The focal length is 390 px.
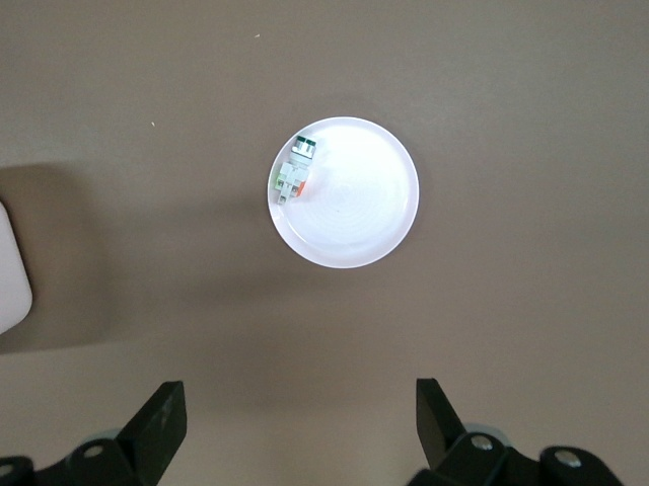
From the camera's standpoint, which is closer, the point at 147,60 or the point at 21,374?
the point at 147,60

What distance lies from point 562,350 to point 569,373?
1.43 inches

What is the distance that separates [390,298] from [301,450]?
0.27m

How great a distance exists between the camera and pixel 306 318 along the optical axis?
53.6 centimetres

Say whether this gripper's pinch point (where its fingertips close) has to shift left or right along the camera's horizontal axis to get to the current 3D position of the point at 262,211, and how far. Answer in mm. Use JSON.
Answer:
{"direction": "left", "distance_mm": 72}

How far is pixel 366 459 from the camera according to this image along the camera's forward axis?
0.58m

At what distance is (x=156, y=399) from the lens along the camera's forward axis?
133 millimetres

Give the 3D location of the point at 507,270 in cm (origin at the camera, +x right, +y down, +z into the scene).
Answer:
(23.5, 3.4, 50.8)

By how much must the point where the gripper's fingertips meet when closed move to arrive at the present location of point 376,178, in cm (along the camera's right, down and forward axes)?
(7.3, -14.2, 32.4)

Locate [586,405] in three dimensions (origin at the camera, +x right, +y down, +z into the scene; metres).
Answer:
(0.365, 0.227, 0.546)

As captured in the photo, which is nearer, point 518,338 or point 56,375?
point 518,338

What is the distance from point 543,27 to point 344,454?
24.35 inches

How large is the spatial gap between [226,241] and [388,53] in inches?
12.08

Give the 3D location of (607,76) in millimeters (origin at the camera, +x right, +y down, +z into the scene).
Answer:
(326, -195, 451)

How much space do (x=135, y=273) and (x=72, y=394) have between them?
223mm

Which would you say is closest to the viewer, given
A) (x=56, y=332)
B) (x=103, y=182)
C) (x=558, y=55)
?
(x=558, y=55)

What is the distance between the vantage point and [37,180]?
1.676 ft

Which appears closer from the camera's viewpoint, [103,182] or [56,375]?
[103,182]

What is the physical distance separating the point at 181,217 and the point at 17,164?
223mm

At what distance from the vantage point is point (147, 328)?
55.1 cm

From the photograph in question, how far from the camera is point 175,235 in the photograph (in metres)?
0.52

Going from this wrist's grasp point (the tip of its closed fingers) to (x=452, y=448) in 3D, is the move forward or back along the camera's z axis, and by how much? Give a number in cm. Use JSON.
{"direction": "back", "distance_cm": 5.8}

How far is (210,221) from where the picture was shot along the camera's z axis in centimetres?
51.2

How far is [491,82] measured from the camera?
0.46 meters

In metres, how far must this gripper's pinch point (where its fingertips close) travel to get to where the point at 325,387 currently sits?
0.42

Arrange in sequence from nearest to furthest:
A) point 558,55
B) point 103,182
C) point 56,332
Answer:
point 558,55
point 103,182
point 56,332

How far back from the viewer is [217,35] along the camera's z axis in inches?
18.16
